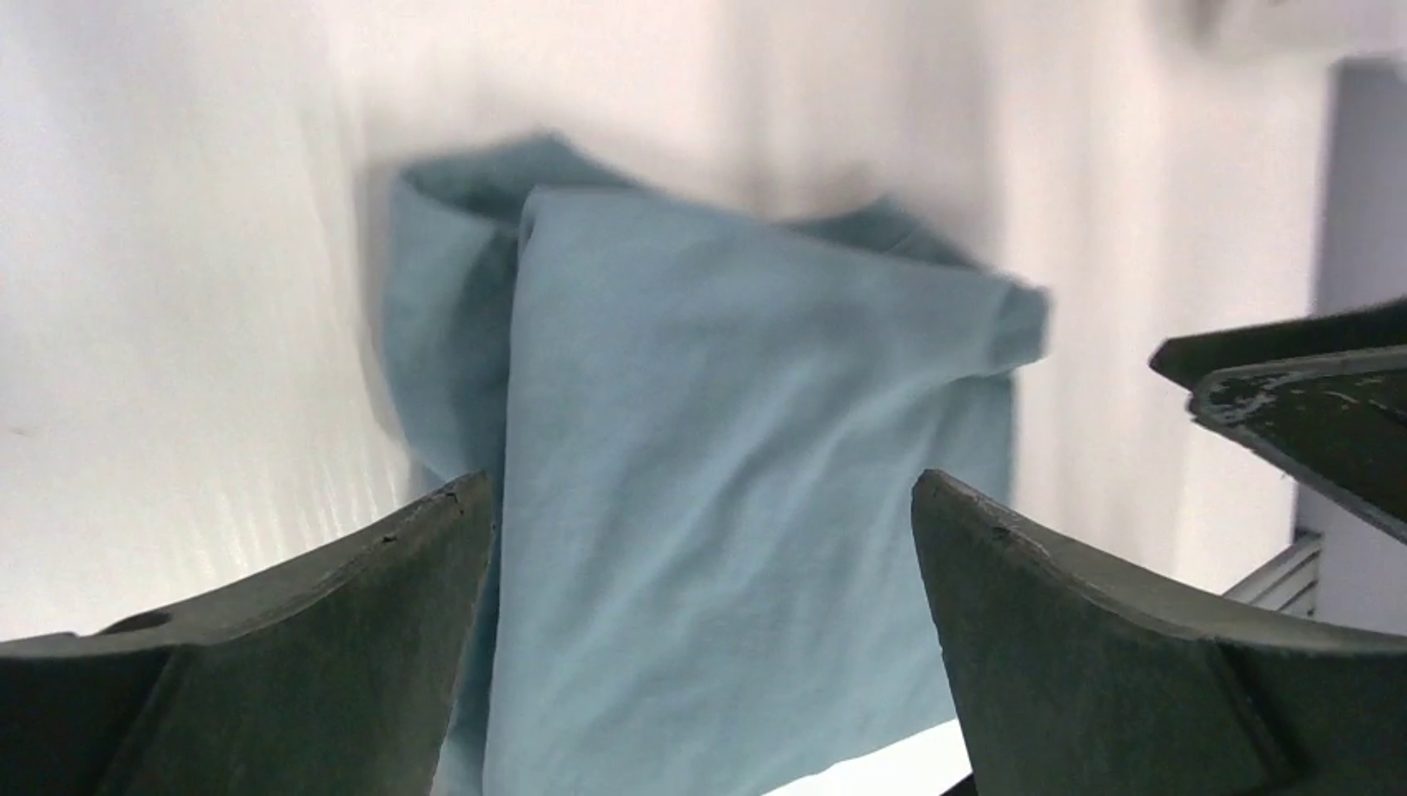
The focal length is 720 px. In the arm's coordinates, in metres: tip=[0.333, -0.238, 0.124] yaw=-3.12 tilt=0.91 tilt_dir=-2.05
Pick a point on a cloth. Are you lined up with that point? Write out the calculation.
Cloth: at (705, 373)
Where the gripper would land, going straight down: (569, 438)
Gap right in the image ≈ 0.052 m
Gap up in the image ≈ 0.017 m
Image right, in the arm's axes = (cos(yaw), sin(yaw)) = (cos(-3.12), sin(-3.12)) = (-1.000, -0.022)
Image up, in the arm's axes = (-sin(yaw), cos(yaw)) = (0.022, -1.000)
Move = gap right * image right + gap up * image up = 0.052 * (-1.000, -0.022) + 0.017 * (0.022, -1.000) = (-0.052, -0.018) m
New position = tip + move = (0.333, -0.238) + (-0.052, -0.018) = (0.281, -0.256) m
Length of the move = sqrt((-0.052)^2 + (-0.018)^2) = 0.055 m
Lined up (within 0.02 m)? 0.055 >= 0.02, so no
